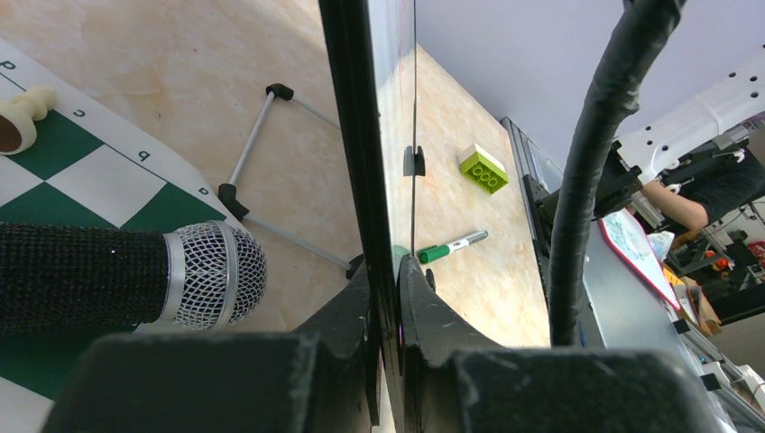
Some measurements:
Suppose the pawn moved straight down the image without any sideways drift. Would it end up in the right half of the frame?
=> no
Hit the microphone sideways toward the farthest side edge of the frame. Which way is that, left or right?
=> right
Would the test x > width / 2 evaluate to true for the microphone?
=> no
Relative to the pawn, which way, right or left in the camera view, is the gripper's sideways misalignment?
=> right
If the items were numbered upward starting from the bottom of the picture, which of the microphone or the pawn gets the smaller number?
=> the microphone
